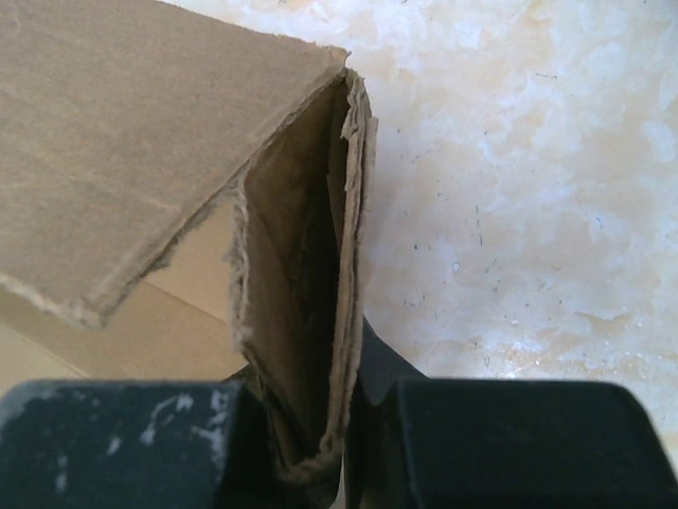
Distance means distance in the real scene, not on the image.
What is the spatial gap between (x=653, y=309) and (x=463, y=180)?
124 mm

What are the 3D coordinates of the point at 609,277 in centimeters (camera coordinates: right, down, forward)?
(15.1, 1.1, 22.9)

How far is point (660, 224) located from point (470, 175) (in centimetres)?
10.6

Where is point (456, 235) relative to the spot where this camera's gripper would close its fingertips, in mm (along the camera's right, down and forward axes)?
(74, -33, 100)

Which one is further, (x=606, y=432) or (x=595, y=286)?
(x=595, y=286)

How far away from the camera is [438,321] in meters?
0.246

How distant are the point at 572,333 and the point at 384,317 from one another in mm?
106

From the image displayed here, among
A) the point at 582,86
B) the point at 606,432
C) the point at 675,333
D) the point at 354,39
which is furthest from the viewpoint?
the point at 354,39

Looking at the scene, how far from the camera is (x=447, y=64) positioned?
0.262 m

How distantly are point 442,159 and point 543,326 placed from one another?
0.114 metres

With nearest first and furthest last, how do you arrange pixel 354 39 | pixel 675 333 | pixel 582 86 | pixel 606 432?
pixel 606 432 < pixel 675 333 < pixel 582 86 < pixel 354 39

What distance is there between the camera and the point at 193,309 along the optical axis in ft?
0.855

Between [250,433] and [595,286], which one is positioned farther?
[595,286]

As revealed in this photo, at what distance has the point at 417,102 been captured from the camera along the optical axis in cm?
26.4

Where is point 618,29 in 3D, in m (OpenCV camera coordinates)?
(0.165, -0.135, 0.243)

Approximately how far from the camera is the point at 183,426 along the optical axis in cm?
3.1

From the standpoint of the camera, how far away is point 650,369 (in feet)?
0.721

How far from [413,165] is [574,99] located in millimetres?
101

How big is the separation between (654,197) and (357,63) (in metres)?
0.195

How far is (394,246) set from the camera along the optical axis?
10.08 inches

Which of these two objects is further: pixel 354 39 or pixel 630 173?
pixel 354 39

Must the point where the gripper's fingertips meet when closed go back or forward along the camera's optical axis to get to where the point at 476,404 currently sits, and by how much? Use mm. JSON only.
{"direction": "back", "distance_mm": 116}

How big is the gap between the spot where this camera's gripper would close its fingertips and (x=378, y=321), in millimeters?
109

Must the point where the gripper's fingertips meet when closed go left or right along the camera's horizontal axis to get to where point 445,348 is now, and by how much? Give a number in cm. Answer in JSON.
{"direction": "right", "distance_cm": 6.6}

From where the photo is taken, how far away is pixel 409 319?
24.9 centimetres

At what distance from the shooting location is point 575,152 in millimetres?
240

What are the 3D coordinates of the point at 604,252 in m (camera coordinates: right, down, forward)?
(0.149, -0.003, 0.231)
